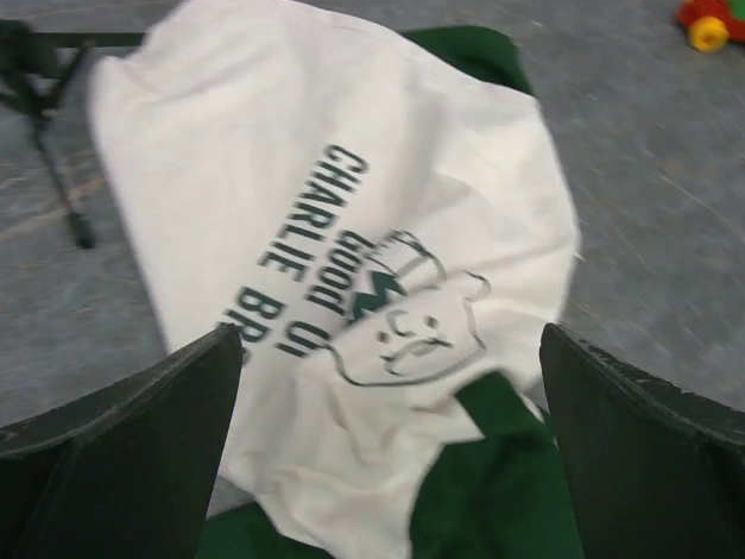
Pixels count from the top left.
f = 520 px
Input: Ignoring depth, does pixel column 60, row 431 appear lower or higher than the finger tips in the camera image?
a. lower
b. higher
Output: a
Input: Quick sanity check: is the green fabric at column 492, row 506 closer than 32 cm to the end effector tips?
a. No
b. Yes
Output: b
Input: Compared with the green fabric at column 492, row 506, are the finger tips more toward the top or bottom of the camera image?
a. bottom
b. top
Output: b
